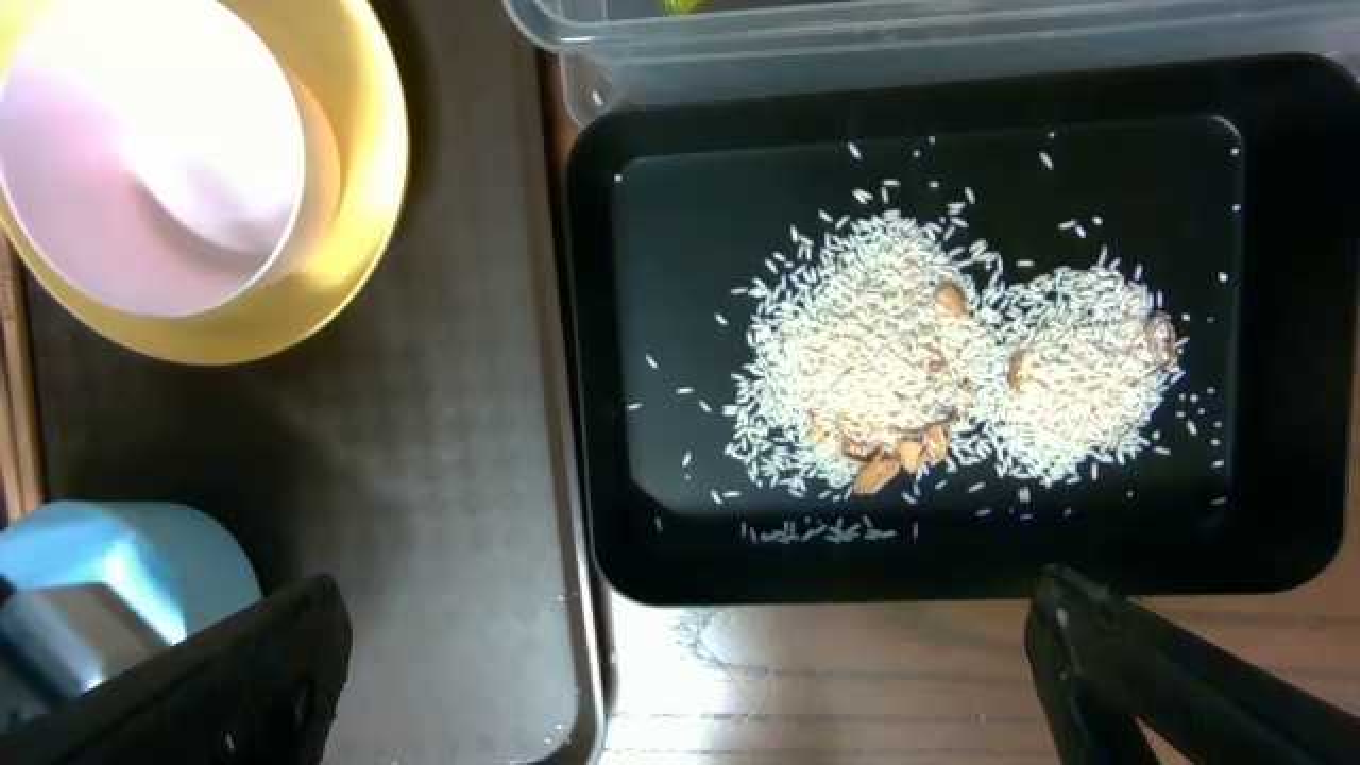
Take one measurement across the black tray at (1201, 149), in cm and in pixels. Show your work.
Real size ≈ 19.6 cm
Edge pixels: (957, 84), (968, 596)
Size in the image = √((968 - 957)² + (596 - 84)²) = 512 px
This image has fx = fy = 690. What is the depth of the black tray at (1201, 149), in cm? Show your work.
Distance from the camera = focal length · real size / size in the image = 690 · 19.6 / 512 = 26.4 cm
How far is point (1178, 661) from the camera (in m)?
0.07
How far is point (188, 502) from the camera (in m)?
0.32
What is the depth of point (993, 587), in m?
0.27
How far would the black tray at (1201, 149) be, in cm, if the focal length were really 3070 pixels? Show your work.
Distance from the camera = focal length · real size / size in the image = 3070 · 19.6 / 512 = 117.5 cm
